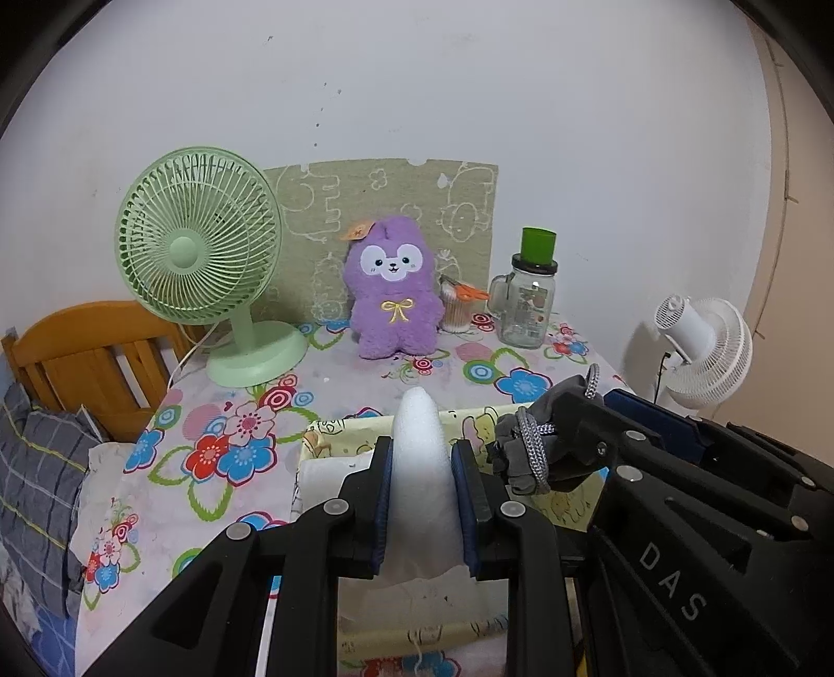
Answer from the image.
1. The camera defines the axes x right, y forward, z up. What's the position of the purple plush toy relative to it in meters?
(-0.043, 0.444, 0.136)
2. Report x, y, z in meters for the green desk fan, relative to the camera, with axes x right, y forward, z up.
(-0.225, 0.247, 0.137)
